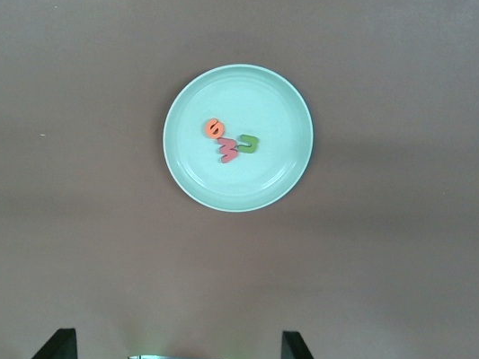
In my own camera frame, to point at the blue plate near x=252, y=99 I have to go up.
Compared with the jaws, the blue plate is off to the right.
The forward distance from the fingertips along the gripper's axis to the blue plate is thirty-one centimetres.
